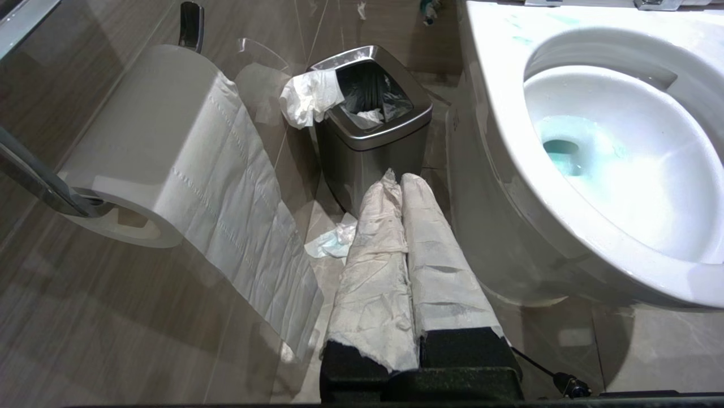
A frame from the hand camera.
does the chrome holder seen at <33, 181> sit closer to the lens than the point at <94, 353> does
yes

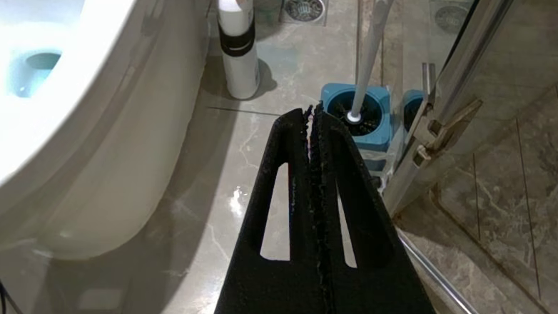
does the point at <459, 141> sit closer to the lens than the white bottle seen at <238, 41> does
yes

